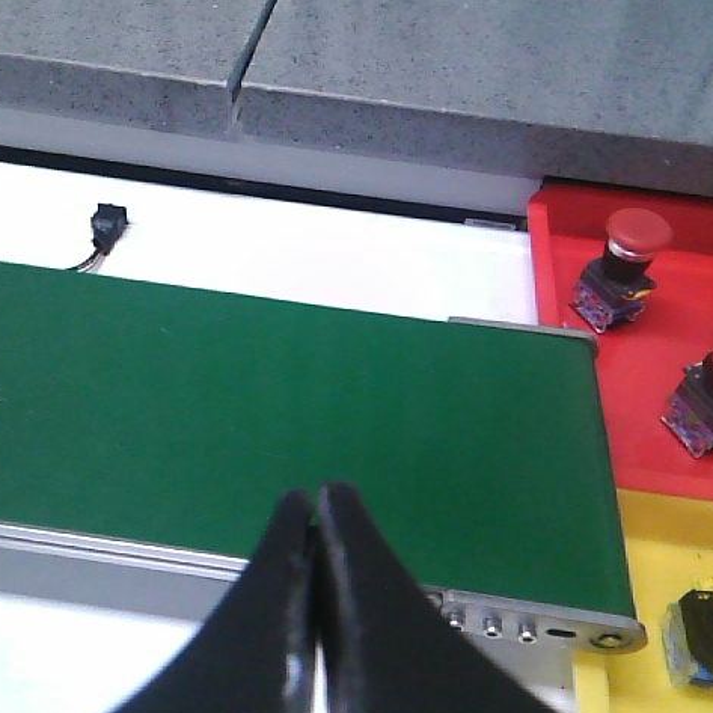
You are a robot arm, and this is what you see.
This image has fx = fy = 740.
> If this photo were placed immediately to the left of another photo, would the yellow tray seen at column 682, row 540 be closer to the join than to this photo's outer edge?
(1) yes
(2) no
1
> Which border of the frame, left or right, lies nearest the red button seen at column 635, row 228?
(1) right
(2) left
1
